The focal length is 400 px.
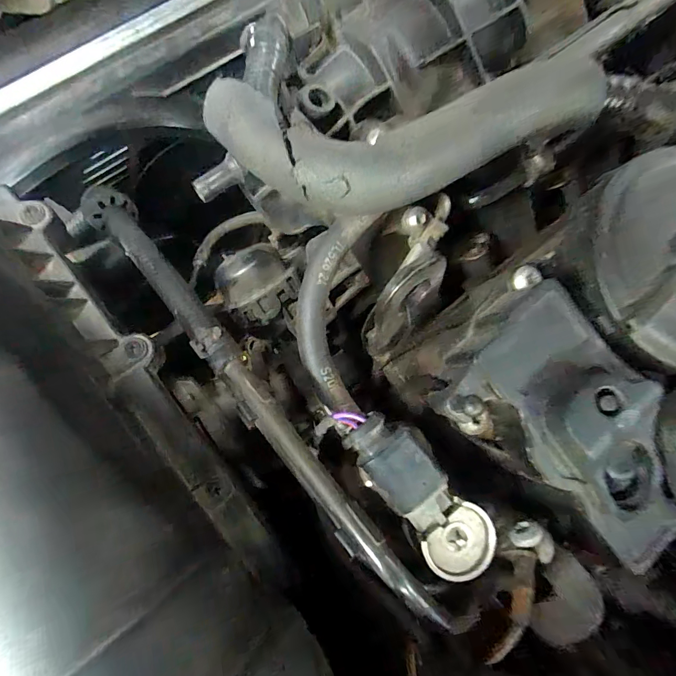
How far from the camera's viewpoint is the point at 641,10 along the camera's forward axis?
242 mm

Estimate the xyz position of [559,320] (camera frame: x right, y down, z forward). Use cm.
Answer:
(8.5, -0.7, 15.7)

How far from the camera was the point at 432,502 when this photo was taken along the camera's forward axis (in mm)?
150

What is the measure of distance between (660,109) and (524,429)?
17.2 cm

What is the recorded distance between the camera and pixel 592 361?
6.16 inches

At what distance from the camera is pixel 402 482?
146 millimetres

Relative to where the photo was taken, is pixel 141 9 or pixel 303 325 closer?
pixel 303 325

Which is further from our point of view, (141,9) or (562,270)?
(141,9)

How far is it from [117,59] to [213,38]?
0.282 feet

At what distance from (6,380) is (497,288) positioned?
191 millimetres

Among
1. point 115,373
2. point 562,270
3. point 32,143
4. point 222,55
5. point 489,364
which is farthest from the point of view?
point 222,55

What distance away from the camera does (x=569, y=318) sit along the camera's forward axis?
158 mm

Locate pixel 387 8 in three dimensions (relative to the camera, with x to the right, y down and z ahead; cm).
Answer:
(2.9, -19.2, 23.6)

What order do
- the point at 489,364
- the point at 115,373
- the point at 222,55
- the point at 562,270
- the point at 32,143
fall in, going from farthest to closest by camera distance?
the point at 222,55
the point at 32,143
the point at 115,373
the point at 562,270
the point at 489,364

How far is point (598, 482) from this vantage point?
5.78 inches

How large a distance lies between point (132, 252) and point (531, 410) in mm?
218

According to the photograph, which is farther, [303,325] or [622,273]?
[303,325]

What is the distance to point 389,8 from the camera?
23.6cm

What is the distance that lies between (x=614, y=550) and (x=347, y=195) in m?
0.174

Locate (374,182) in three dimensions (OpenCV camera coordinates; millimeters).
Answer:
(16, -68, 177)

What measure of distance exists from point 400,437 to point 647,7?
29.5cm

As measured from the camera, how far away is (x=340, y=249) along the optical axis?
20.3 cm

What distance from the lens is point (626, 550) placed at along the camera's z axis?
14.8 centimetres
